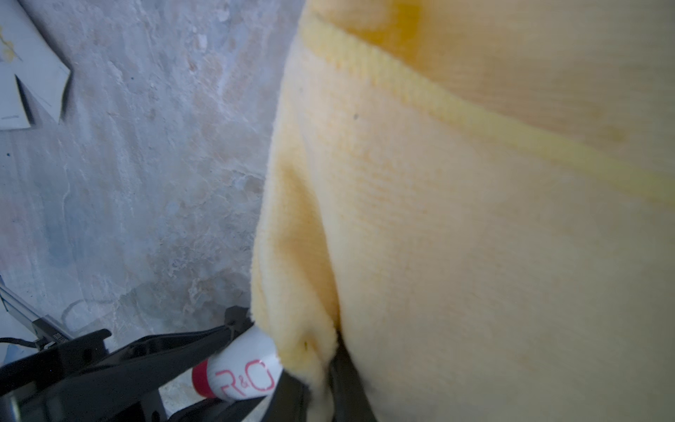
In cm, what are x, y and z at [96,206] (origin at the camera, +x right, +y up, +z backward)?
(-19.2, 0.3, -19.7)

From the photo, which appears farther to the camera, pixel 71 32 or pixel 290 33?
pixel 71 32

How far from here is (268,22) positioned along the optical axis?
0.311 ft

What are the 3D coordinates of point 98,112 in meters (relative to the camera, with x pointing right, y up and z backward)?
(-0.155, 0.063, -0.161)

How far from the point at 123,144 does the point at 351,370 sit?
0.189 metres

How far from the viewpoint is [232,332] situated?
0.129 metres

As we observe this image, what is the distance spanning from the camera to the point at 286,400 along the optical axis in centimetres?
6.2

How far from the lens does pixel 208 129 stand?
0.123 meters

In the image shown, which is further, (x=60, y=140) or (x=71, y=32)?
(x=60, y=140)

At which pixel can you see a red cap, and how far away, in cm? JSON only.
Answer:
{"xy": [199, 379], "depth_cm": 13.0}

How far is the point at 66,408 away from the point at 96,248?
0.555 ft

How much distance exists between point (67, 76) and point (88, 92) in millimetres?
19

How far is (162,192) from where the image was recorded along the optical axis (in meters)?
0.154

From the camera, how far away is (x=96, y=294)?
0.818ft

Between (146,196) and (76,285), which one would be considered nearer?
(146,196)

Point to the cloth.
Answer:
[475, 237]

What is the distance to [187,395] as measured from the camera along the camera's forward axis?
0.215 meters

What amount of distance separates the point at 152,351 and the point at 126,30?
16.6 cm

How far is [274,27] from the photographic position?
0.309 feet
